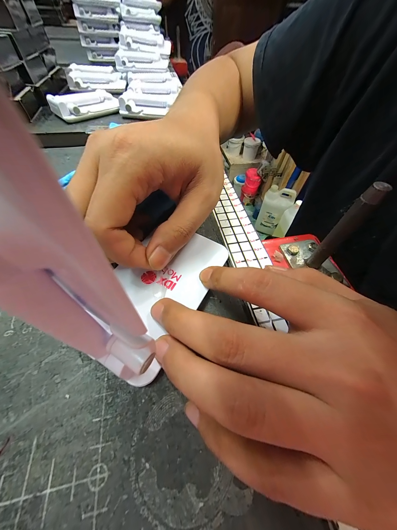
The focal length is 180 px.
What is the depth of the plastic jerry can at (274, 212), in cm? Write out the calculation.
Endpoints: (285, 188), (268, 235)
True size ≈ 32.5 cm
Size in the image = √((285 − 268)² + (235 − 188)²) = 50 px
Depth = focal length × true size ÷ size in the image = 180 × 32.5 ÷ 50 = 117.0 cm
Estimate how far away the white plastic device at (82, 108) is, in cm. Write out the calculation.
Endpoints: (50, 109), (118, 103)
True size ≈ 11.3 cm
Size in the image = √((118 − 50)² + (109 − 103)²) = 68 px
Depth = focal length × true size ÷ size in the image = 180 × 11.3 ÷ 68 = 29.9 cm
